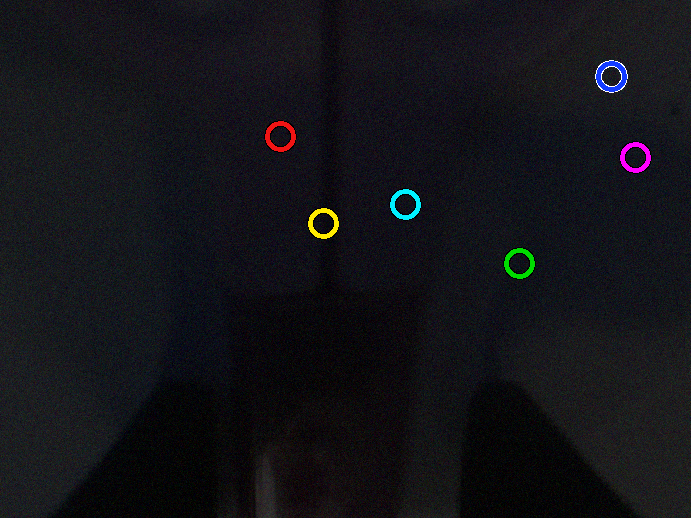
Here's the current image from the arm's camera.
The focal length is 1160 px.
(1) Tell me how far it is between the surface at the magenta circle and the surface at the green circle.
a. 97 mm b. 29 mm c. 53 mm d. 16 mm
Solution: d.
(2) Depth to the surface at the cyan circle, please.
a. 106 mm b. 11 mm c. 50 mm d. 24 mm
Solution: a.
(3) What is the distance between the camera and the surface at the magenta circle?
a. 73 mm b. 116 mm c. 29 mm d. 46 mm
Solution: b.
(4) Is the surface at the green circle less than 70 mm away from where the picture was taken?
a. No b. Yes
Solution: a.
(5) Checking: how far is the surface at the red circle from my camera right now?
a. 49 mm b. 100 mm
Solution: b.
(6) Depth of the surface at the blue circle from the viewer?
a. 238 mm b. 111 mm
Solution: b.
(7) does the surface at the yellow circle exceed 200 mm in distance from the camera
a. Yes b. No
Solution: b.
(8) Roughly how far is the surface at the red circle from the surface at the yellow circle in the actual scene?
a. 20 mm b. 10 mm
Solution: b.
